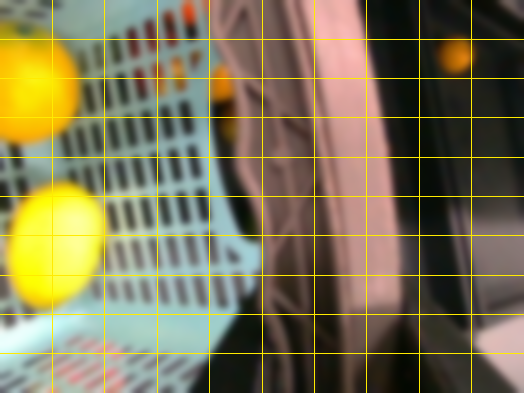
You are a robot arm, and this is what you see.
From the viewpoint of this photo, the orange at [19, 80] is 28.2 centimeters away.
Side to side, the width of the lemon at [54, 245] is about 6.0 centimeters.
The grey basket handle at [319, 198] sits 8.1 centimeters from the camera.
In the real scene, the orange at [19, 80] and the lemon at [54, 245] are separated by 9.8 centimeters, point to point.
